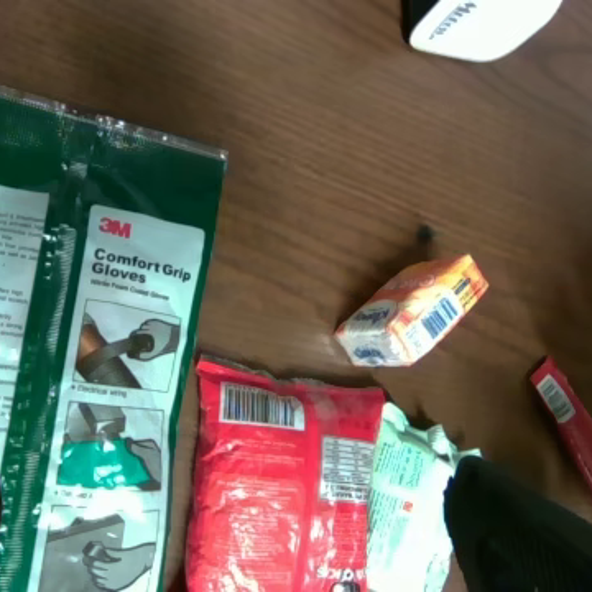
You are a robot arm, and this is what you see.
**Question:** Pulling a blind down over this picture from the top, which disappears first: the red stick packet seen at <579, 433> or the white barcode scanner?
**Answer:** The white barcode scanner.

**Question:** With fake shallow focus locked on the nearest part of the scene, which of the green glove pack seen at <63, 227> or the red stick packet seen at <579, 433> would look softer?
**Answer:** The red stick packet.

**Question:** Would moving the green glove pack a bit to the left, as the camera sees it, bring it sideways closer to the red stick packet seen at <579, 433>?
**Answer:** No.

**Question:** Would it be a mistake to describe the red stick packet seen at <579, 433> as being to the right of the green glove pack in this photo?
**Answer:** No.

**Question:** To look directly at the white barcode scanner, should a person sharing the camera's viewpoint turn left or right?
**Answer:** Right.

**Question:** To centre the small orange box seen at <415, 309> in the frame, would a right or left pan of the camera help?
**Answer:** Right.

